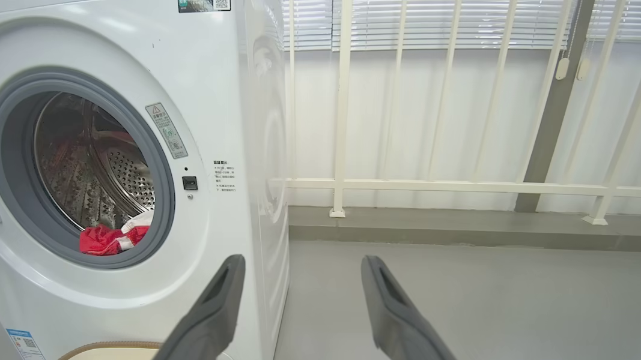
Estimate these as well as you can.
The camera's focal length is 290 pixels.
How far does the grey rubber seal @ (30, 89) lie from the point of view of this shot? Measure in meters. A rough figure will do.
0.42
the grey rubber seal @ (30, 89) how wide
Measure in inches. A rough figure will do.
13
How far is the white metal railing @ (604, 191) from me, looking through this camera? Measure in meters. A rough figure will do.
1.15
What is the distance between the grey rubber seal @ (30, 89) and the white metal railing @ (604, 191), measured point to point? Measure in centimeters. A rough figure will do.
182
